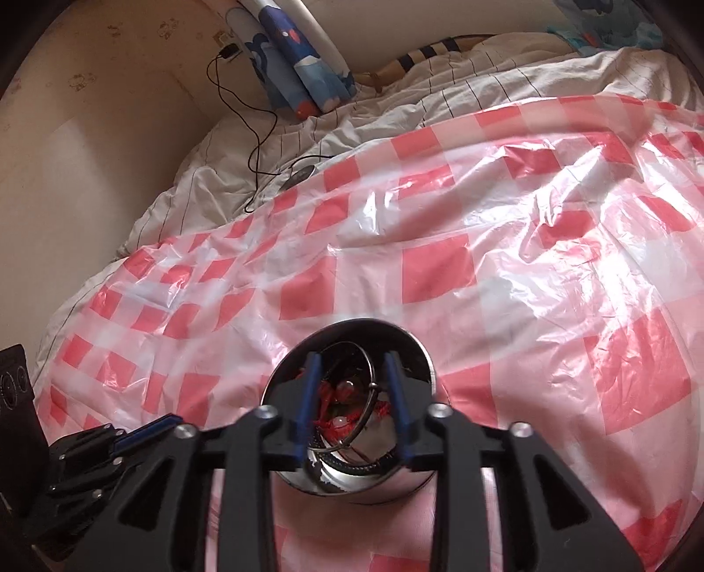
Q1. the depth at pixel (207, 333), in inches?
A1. 10.9 inches

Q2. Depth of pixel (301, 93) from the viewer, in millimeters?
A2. 550 millimeters

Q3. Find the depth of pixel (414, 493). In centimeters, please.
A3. 11.2 centimeters

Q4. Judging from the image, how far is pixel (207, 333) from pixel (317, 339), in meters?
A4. 0.186 meters

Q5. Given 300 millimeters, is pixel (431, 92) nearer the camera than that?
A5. No

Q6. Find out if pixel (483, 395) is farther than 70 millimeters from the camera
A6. Yes

